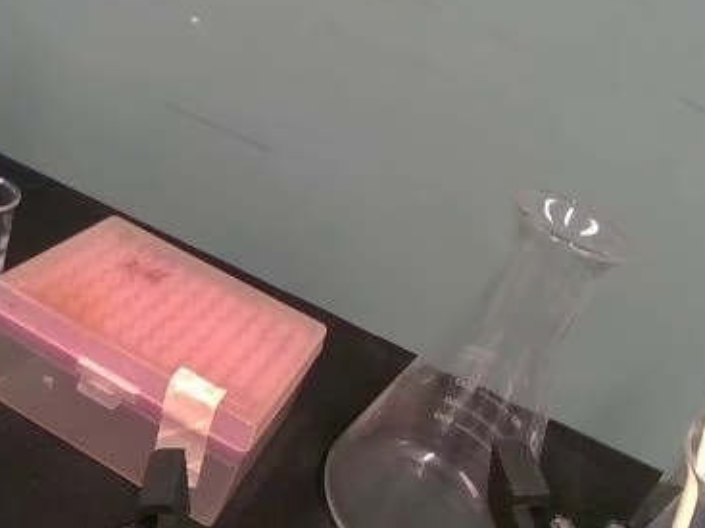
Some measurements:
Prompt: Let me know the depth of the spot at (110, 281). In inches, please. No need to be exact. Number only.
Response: 12

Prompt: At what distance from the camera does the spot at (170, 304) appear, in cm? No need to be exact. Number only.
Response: 31

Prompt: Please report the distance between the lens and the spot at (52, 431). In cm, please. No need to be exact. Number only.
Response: 30

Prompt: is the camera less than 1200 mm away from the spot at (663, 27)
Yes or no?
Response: yes

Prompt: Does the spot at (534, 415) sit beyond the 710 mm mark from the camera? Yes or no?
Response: no

